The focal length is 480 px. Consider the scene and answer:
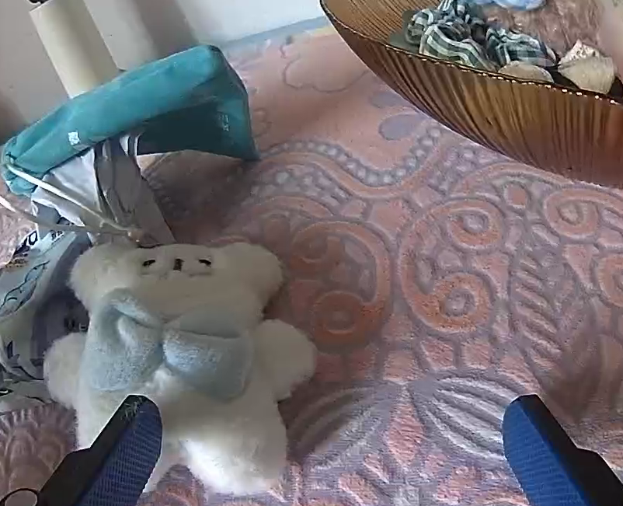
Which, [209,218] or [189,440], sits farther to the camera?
[209,218]

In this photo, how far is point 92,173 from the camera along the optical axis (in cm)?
18.3

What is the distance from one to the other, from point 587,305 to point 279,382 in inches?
3.96

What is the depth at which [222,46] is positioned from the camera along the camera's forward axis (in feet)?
1.365

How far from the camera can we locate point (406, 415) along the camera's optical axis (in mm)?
132

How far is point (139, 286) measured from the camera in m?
0.145

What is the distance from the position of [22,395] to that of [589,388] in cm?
19.1

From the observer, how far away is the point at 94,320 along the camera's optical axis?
13.3cm

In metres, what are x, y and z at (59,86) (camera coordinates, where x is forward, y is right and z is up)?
(0.454, -0.278, 0.184)

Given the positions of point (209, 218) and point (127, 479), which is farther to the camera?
point (209, 218)

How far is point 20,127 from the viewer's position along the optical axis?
1.622ft

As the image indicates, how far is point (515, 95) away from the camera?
0.354ft

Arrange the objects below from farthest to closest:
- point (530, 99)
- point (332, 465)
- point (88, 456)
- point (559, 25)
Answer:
point (559, 25), point (332, 465), point (530, 99), point (88, 456)

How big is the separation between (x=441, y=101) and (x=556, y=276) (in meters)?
0.069

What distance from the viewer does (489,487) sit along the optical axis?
110mm

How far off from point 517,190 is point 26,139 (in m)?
0.213

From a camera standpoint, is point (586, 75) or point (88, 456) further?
point (586, 75)

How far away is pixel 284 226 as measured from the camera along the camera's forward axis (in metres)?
0.202

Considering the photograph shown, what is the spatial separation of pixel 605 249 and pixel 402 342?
0.260 ft

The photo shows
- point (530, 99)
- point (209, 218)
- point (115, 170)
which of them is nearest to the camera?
point (530, 99)

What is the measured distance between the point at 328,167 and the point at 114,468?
0.166 meters

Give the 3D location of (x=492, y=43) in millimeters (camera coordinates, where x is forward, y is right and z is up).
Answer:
(167, 71, 83)

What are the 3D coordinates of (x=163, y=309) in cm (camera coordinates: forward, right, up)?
(13.8, -4.4, -1.7)
